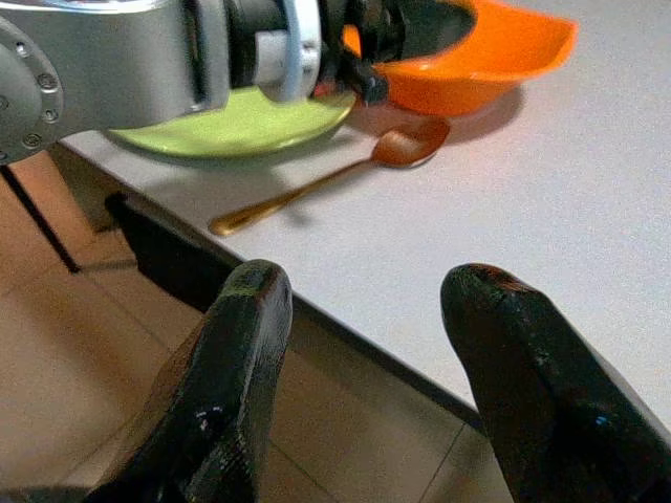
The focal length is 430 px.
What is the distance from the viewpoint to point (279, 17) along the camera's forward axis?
0.163 meters

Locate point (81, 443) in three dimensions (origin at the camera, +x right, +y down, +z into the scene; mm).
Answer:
(-479, 365, 795)

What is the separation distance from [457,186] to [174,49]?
7.33 inches

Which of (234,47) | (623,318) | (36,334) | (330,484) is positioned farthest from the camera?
(36,334)

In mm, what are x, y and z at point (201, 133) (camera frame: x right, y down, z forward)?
(-98, -83, 307)

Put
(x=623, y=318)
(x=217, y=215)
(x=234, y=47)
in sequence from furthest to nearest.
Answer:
(x=217, y=215) > (x=623, y=318) > (x=234, y=47)

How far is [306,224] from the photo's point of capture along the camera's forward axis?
251 millimetres

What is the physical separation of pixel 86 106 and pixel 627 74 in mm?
426

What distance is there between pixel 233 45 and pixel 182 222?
121mm

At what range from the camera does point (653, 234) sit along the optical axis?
0.794 feet

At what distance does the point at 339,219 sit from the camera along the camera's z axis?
0.835ft

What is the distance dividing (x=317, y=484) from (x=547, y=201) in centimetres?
69.1

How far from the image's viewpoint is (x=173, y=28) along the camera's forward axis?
148 mm

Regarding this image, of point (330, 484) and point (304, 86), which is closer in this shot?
point (304, 86)

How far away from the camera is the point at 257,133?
0.306 meters

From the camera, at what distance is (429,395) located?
0.191 metres

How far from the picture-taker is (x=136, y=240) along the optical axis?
0.932m

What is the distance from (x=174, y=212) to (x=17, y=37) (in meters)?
0.134

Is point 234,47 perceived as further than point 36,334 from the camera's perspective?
No

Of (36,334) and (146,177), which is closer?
(146,177)

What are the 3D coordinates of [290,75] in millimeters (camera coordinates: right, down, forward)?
(-18, -69, 171)

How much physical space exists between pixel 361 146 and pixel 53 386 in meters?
0.876

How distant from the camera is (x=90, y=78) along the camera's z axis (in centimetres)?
14.5
